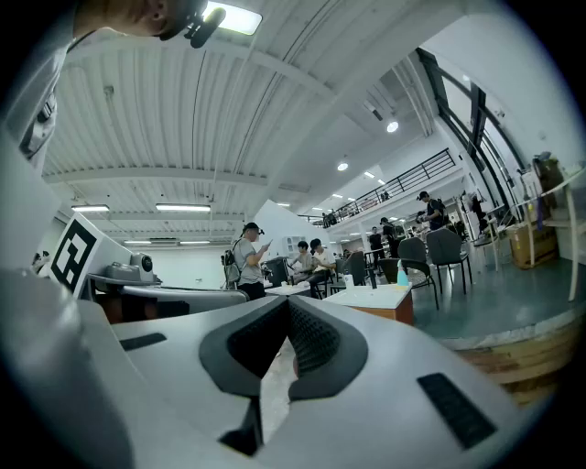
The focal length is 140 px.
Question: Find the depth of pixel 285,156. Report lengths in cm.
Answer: Its depth is about 202.9cm.

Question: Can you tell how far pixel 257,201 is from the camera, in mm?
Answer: About 3174mm from the camera.

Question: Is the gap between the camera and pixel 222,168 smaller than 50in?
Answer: No

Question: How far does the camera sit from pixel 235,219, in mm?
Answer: Approximately 4069mm.

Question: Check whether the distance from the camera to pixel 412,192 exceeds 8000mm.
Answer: No

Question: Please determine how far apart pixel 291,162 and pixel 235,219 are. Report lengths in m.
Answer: It's about 2.730m.

